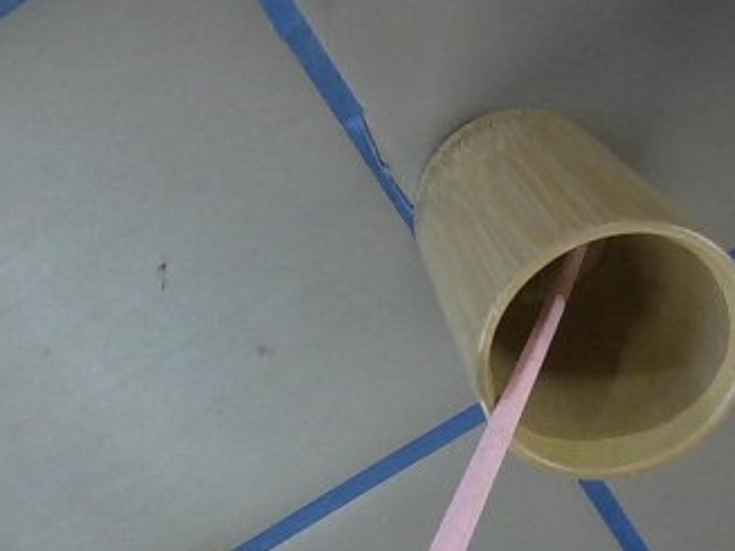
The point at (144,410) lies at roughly 43 centimetres from the camera.
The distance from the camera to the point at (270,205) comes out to 40 centimetres.
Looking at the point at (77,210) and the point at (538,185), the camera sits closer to the point at (538,185).
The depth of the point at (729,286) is 29 centimetres.
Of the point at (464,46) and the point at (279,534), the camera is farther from the point at (279,534).
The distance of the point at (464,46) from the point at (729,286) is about 14 centimetres.
